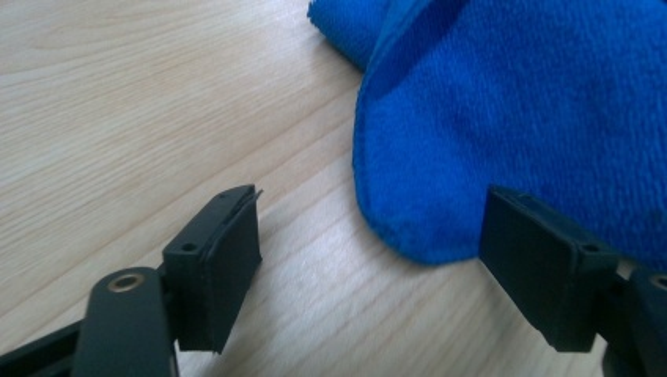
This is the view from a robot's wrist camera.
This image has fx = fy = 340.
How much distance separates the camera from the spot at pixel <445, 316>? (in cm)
Looking through the camera, the spot at pixel <445, 316> is about 9.9 centimetres away.
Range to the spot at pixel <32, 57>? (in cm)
The spot at pixel <32, 57> lies at roughly 14.1 centimetres from the camera.
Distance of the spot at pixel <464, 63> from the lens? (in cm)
The spot at pixel <464, 63> is at a depth of 11.6 centimetres.
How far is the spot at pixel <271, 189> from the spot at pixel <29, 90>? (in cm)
The real-world distance between the spot at pixel <271, 189> and the spot at pixel <29, 90> is approximately 10.6 centimetres.
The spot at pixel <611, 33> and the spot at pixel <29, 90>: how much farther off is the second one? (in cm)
Depth-wise, the spot at pixel <29, 90> exceeds the spot at pixel <611, 33> by 4.2 centimetres.
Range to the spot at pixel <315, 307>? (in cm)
Along the camera's viewing axis, the spot at pixel <315, 307> is 9.9 centimetres out.
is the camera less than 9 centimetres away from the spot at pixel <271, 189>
No.
